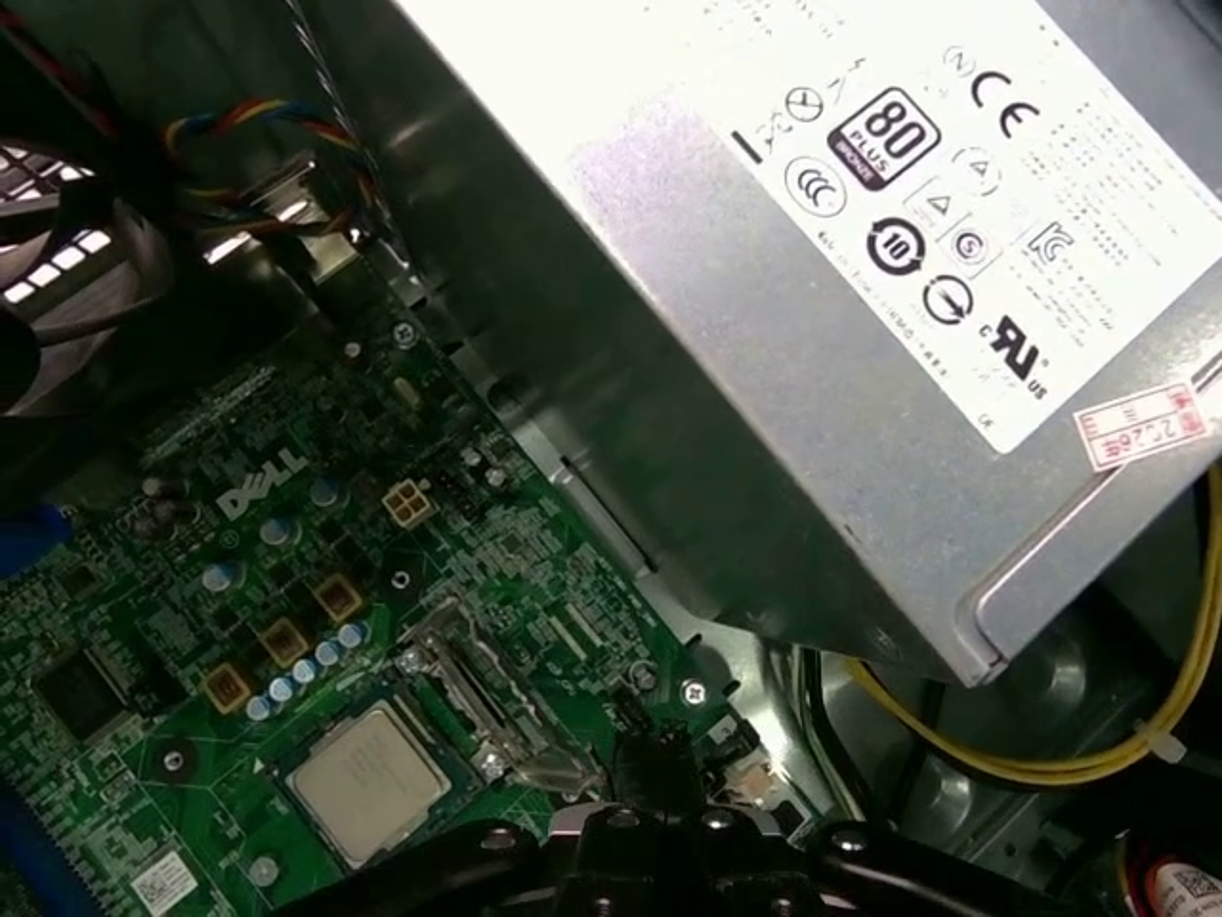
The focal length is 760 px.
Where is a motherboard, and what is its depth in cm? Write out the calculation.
Position in the image: (325, 635)
Endpoints: (69, 866), (555, 492)
Apparent size = √((555 - 69)² + (866 - 492)²) = 613 px
True size ≈ 15.9 cm
Depth = focal length × true size / apparent size = 760 × 15.9 / 613 = 19.7 cm
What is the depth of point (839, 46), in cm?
8.7
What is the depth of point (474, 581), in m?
0.213
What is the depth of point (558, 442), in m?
0.216
